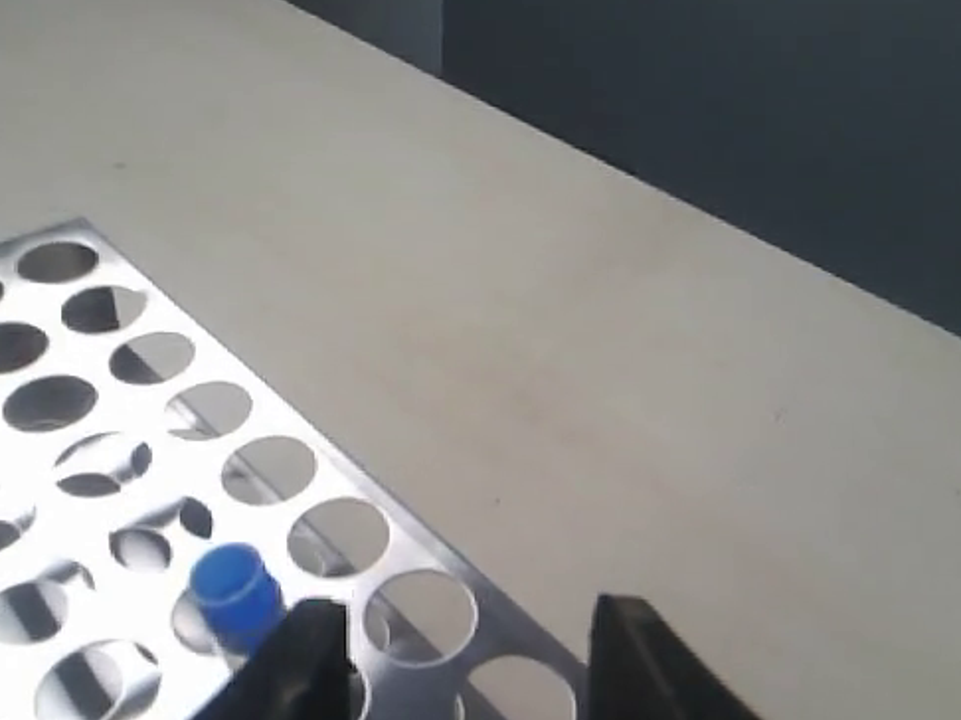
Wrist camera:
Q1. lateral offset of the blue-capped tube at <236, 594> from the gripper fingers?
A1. 1.4 inches to the left.

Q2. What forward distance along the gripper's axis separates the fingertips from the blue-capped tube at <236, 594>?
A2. 0.9 inches.

